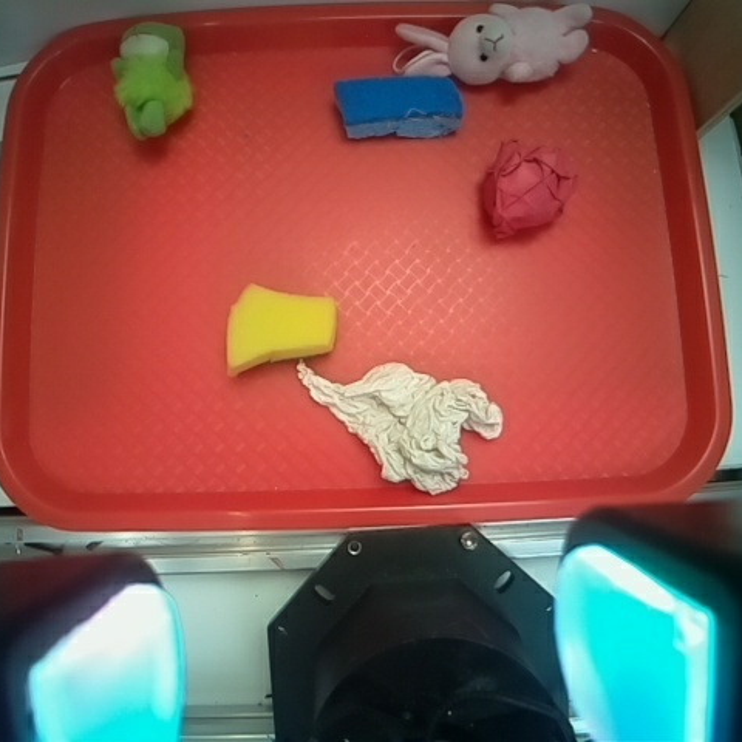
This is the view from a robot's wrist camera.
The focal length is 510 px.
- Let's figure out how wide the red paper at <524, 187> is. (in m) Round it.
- 0.05 m
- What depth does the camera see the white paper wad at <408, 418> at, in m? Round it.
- 0.29 m
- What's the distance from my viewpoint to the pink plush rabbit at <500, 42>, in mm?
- 287 mm
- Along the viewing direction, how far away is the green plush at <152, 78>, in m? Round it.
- 0.28 m
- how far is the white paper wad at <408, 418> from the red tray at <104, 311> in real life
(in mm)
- 189 mm
